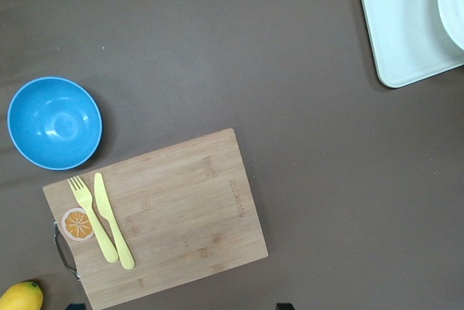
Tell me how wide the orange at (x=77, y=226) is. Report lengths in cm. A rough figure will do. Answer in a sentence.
To grasp the orange at (x=77, y=226), the gripper must open about 5 centimeters.
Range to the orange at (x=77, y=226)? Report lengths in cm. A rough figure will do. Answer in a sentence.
In this image, the depth of the orange at (x=77, y=226) is roughly 53 centimeters.
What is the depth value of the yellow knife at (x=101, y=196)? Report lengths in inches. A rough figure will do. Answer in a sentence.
The camera is separated from the yellow knife at (x=101, y=196) by 21 inches.
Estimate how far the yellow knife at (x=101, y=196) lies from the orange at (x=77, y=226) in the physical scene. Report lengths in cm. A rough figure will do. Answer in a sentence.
The Euclidean distance from the orange at (x=77, y=226) to the yellow knife at (x=101, y=196) measures 7 centimeters.
